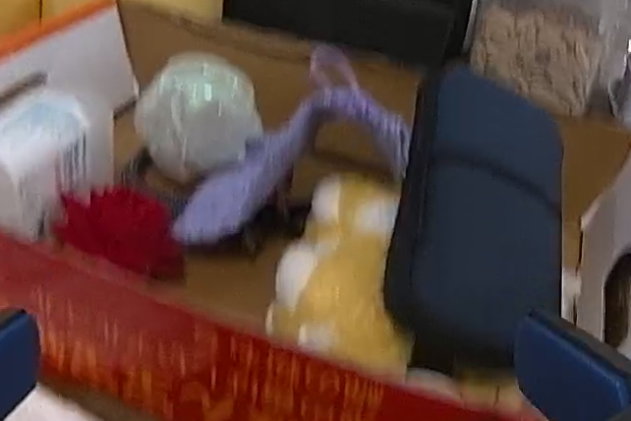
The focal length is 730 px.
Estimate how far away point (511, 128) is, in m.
0.30
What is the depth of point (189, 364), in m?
0.22
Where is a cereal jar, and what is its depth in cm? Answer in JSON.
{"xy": [541, 24], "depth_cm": 50.3}
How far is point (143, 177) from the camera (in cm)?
38.5
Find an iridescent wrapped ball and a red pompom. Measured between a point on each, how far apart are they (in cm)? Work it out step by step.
Iridescent wrapped ball: at (201, 117), depth ≈ 35.0 cm
Red pompom: at (118, 225), depth ≈ 30.0 cm
Difference in the image plane ≈ 5.6 cm
Depth difference = 35.0 - 30.0 = 5.0 cm
Straight-line distance = √(difference in the image plane² + depth difference²) = √(5.6² + 5.0²) = 7.5 cm
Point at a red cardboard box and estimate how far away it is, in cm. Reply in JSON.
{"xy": [182, 338], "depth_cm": 21.4}
